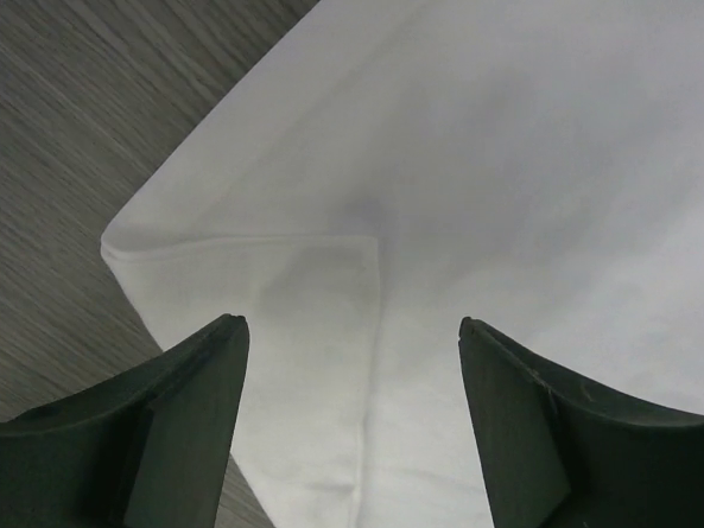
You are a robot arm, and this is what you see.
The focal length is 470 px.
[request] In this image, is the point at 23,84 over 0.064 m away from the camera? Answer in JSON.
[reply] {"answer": true}
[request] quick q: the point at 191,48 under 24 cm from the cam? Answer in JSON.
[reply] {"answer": true}
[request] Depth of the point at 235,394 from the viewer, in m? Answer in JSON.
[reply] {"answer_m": 0.137}
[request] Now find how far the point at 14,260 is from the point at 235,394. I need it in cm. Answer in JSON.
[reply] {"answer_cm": 10.2}
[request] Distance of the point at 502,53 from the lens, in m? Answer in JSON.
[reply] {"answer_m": 0.143}
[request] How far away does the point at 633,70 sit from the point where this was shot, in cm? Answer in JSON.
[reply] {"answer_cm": 14.3}
